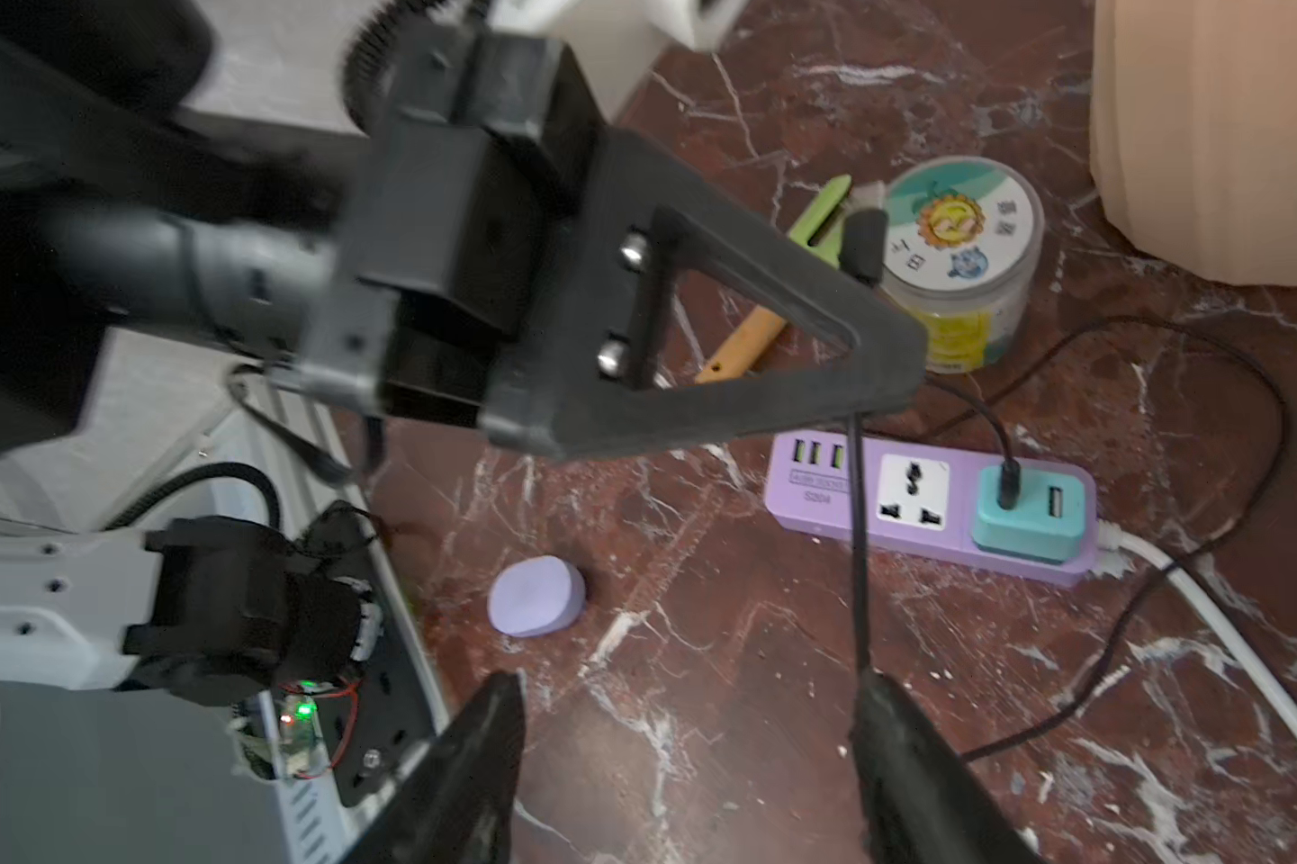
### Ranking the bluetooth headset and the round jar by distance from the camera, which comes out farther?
For the bluetooth headset versus the round jar, the deeper object is the bluetooth headset.

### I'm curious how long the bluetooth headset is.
The estimate for the length of the bluetooth headset is 0.065 m.

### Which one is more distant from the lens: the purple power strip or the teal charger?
Of the two, the purple power strip and the teal charger, the farther is the purple power strip.

